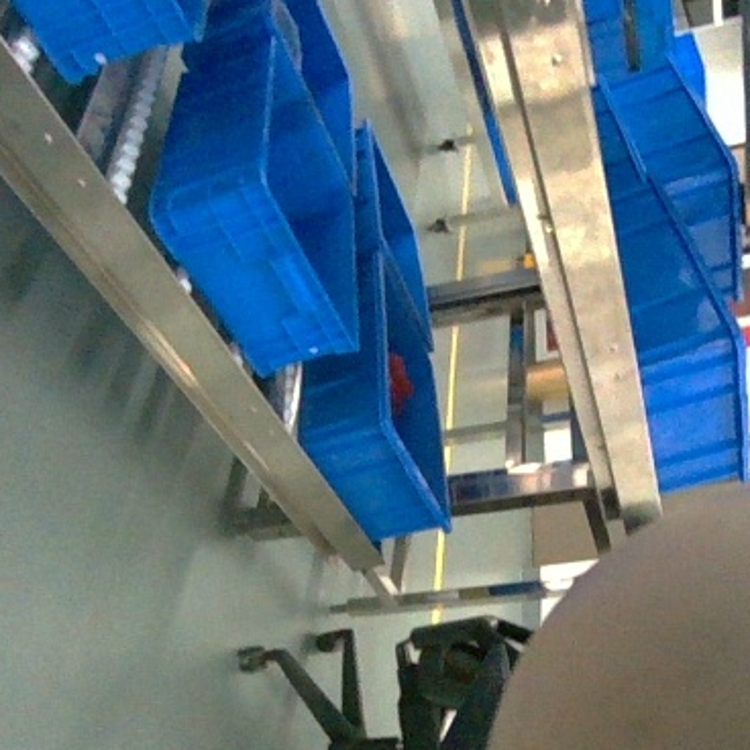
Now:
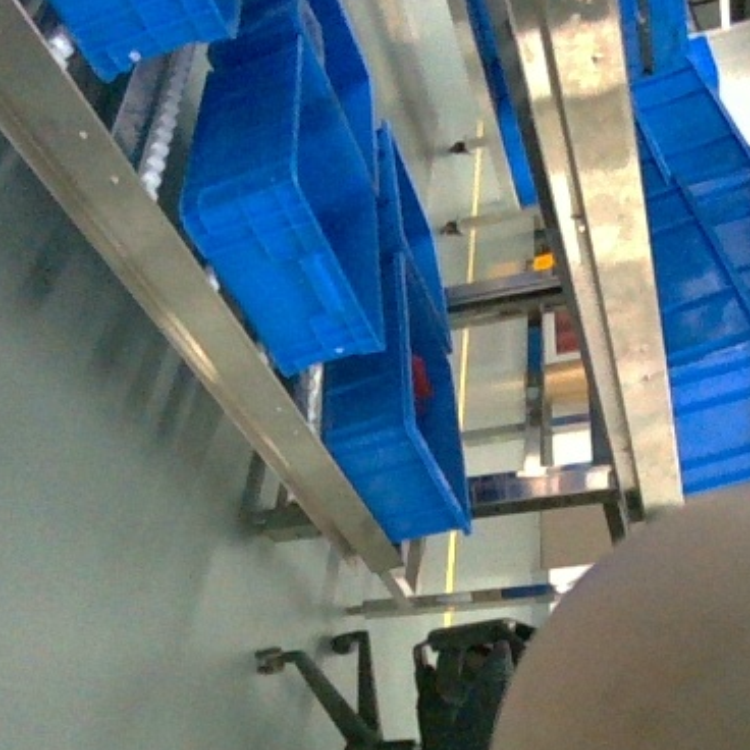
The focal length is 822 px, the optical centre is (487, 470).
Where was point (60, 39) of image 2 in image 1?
[24, 43]
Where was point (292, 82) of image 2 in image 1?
[263, 84]
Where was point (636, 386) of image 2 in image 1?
[608, 384]
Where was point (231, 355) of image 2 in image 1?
[205, 358]
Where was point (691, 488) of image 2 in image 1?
[667, 486]
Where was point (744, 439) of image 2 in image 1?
[718, 437]
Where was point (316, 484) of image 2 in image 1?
[294, 483]
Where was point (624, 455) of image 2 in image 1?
[599, 453]
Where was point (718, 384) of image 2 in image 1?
[691, 382]
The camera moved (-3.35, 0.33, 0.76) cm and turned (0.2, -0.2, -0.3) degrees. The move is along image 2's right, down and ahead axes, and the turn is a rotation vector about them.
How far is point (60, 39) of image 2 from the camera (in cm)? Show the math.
Match in image 1: (24, 43)
Lens distortion: too large to triangulate
Estimated depth ~ 90.8 cm
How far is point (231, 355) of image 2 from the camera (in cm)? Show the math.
Match in image 1: (205, 358)
Lens distortion: small
Corrected for the turn = (205, 358) rotated by (-0.2, 0.2, 0.3) degrees = (209, 360)
Disparity in x = 209 - 231 = -22 px
Pixels from centre = 209 - 487 = -278 px
Depth = (focal length * move right - pixels from centre * move ahead) / disparity = (822 * (-3.35) - (-278) * 0.76) / (-22) = (-2753.7 - (-211.28)) / (-22) = -2542.42 / (-22) = 115.6 cm
